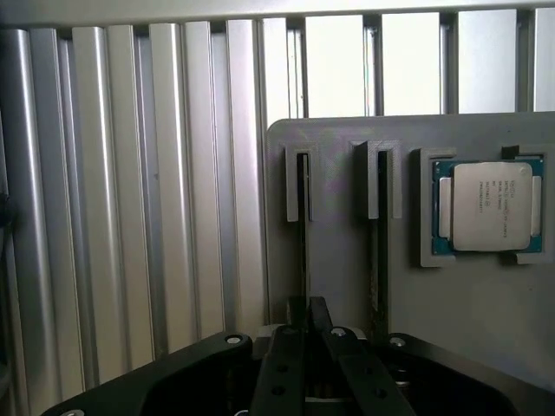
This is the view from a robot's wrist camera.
Distance of the CPU chip at (490,205) from the lens? Measure in mm. A rough figure will do. Reply in plain English.
160 mm from the camera.
Estimate the distance between the camera and the grey fixture plate at (486,339). Measure in mm. A rough figure will do. Reply in plain English.
It's 179 mm away.
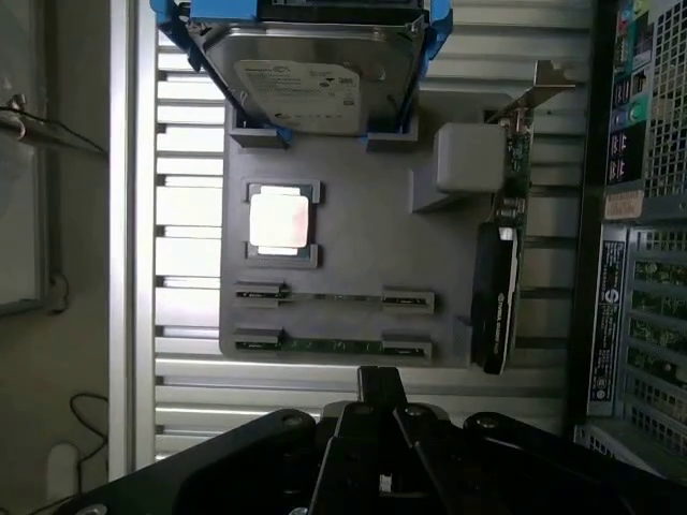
Distance of the grey fixture at (354,252) from the lens? Measure in mm. A rough figure will do. Reply in plain English.
320 mm from the camera.
Estimate the distance between the camera and the CPU at (280,220). Measure in mm. A rough figure will do. Reply in plain English.
It's 306 mm away.
